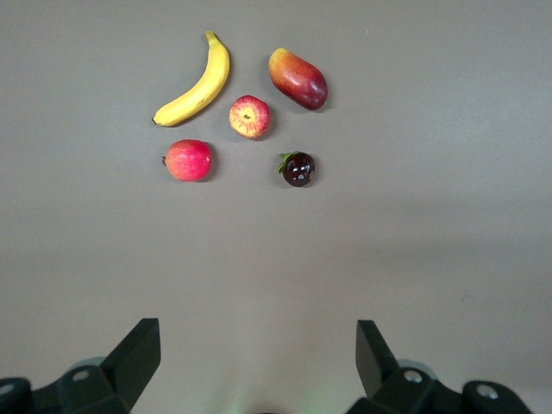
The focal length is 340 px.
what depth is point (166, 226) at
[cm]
67 cm
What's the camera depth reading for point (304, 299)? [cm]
67 cm
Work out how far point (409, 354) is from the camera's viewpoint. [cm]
67 cm
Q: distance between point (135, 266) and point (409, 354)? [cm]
58 cm
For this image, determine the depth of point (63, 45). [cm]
62 cm
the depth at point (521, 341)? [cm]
65 cm
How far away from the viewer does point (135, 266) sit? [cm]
68 cm
